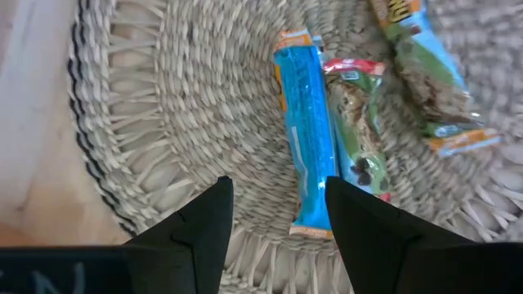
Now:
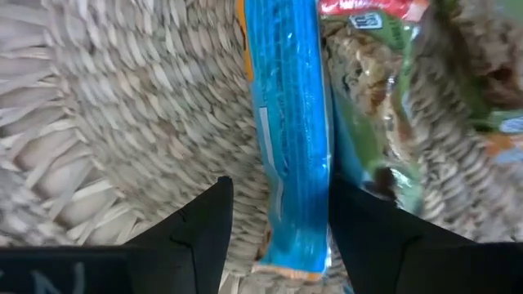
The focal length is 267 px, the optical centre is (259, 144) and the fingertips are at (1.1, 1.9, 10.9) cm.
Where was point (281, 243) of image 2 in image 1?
[309, 208]
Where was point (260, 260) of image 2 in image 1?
[295, 222]
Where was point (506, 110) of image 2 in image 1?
[435, 122]
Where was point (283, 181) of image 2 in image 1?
[308, 169]
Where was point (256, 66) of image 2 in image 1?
[288, 103]
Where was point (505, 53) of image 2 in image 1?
[428, 91]
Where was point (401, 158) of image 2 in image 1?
[371, 152]
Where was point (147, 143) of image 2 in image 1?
[216, 153]
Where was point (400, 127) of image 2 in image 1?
[370, 134]
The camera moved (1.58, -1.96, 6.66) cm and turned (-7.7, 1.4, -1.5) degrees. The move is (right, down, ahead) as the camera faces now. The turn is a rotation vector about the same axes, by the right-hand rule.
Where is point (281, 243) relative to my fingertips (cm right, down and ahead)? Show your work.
Same point in image 1: (309, 208)
Lens distortion: small
Corrected for the turn = (309, 208) rotated by (7.7, -1.4, 1.5) degrees = (300, 172)
Shift in y = 172 - 243 = -71 px
Pixels from centre = 172 - 144 = 28 px
Depth = (focal length · move down - pixels from centre · move ahead) / shift = (267 · (-1.96) - 28 · 6.66) / (-71) = (-523.32 - 186.48) / (-71) = -709.8 / (-71) = 10.0 cm
Right of the camera = (x - centre x) · depth / focal length = (281 - 259) · 10.0 / 267 = 0.8 cm
Down from the camera = (y - centre y) · depth / focal length = (243 - 144) · 10.0 / 267 = 3.7 cm
Offset = (right, down, depth) - fingertips = (0.8, 3.7, 10.0) - (1.1, 1.9, 10.9) = (-0.3, 1.8, -0.9) cm
Is that point where the fingertips would close? maybe
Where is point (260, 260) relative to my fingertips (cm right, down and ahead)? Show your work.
Same point in image 1: (295, 222)
Lens distortion: small
Corrected for the turn = (295, 222) rotated by (7.7, -1.4, 1.5) degrees = (286, 185)
Shift in y = 185 - 260 = -75 px
Pixels from centre = 185 - 144 = 41 px
Depth = (focal length · move down - pixels from centre · move ahead) / shift = (267 · (-1.96) - 41 · 6.66) / (-75) = (-523.32 - 273.06) / (-75) = -796.38 / (-75) = 10.6 cm
Right of the camera = (x - centre x) · depth / focal length = (260 - 259) · 10.6 / 267 = 0.0 cm
Down from the camera = (y - centre y) · depth / focal length = (260 - 144) · 10.6 / 267 = 4.6 cm
Offset = (right, down, depth) - fingertips = (0.0, 4.6, 10.6) - (1.1, 1.9, 10.9) = (-1.1, 2.7, -0.3) cm
Is that point where the fingertips would close? no
